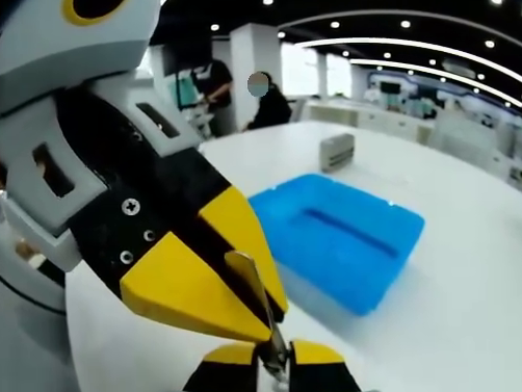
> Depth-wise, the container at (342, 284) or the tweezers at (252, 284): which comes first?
The tweezers.
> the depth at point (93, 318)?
16.0 cm.
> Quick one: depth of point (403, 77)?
376.1 cm.
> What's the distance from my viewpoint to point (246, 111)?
325.0 cm.
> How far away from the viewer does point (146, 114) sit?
7.8 cm.
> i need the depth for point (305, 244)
18.7 cm.
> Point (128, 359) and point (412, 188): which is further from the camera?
Point (412, 188).
